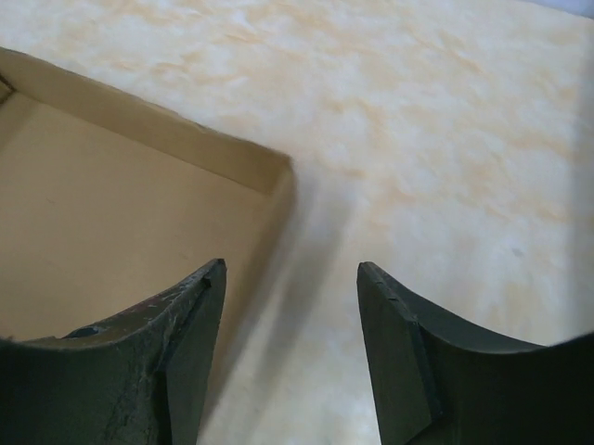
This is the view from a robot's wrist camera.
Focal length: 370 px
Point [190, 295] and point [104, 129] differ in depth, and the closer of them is point [190, 295].
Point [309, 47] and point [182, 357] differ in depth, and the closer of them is point [182, 357].
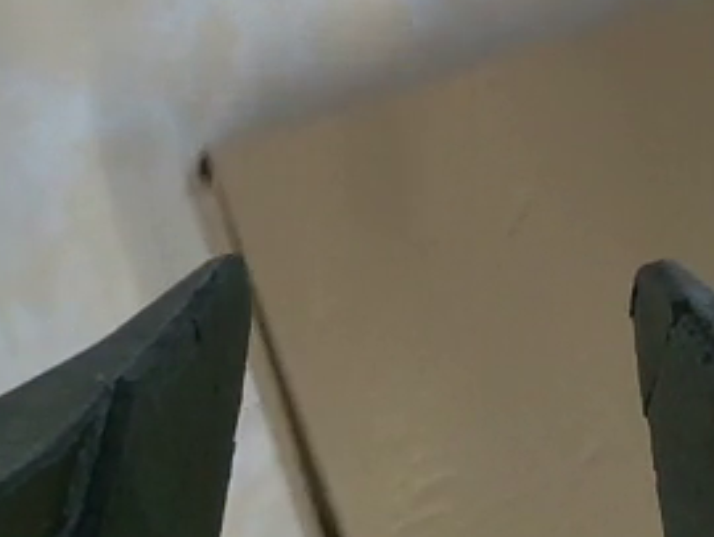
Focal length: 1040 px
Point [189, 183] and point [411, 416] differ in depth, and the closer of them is point [411, 416].
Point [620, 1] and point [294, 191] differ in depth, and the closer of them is point [294, 191].
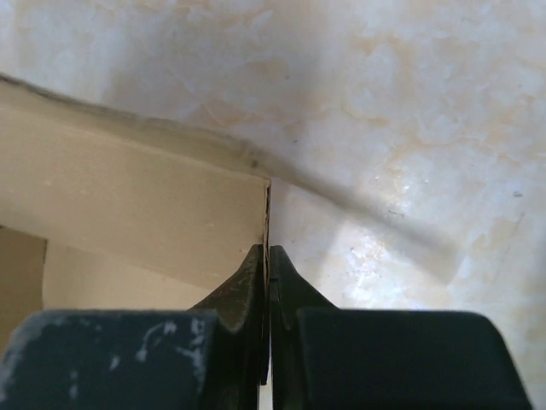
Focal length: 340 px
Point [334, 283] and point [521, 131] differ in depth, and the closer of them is point [521, 131].
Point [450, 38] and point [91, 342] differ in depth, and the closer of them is point [91, 342].
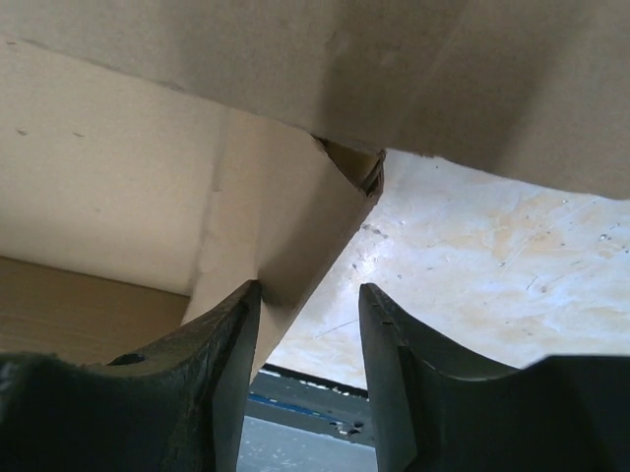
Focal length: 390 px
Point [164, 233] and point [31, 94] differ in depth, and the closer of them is point [31, 94].
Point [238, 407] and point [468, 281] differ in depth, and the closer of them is point [238, 407].
